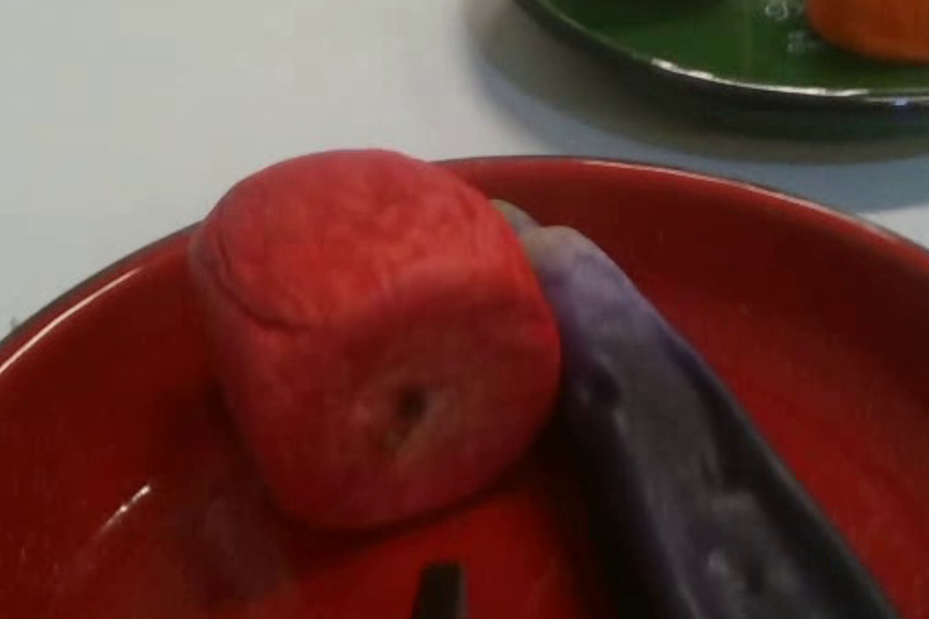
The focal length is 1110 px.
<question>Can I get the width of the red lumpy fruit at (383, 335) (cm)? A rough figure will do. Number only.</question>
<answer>6</answer>
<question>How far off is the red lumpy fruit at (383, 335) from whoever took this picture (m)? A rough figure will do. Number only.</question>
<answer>0.20</answer>
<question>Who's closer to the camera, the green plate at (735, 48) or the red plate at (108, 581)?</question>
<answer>red plate</answer>
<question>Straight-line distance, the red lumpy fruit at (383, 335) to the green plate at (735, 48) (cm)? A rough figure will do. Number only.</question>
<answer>23</answer>
